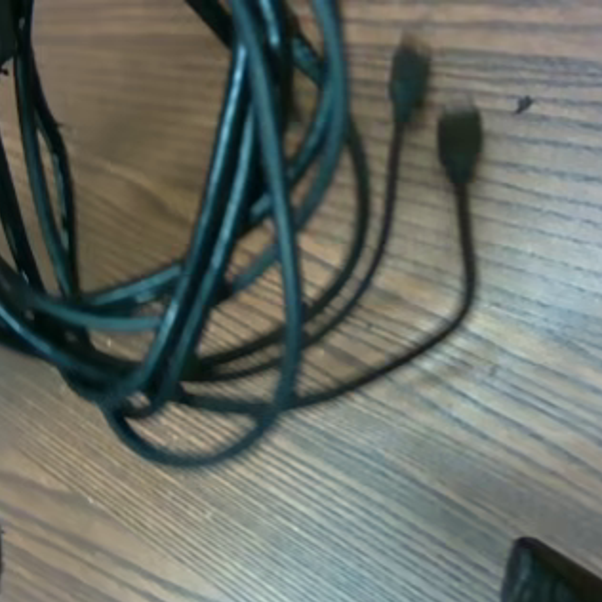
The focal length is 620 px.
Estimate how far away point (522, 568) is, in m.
0.088
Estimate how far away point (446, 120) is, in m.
0.247
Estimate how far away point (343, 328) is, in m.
0.261
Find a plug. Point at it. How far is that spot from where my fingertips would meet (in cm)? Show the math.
Where the fingertips would meet: at (256, 566), depth: about 9.5 cm
Plug: at (460, 130), depth: about 24.4 cm
Forward = object depth - fingertip depth = 24.4 - 9.5 = 14.9 cm
Right of the fingertips: about 8.1 cm
Down from the fingertips: about -11.8 cm
Straight-line distance = sqrt(forward^2 + right^2 + down^2) = sqrt(14.9^2 + 8.1^2 + (-11.8)^2) = 20.7 cm
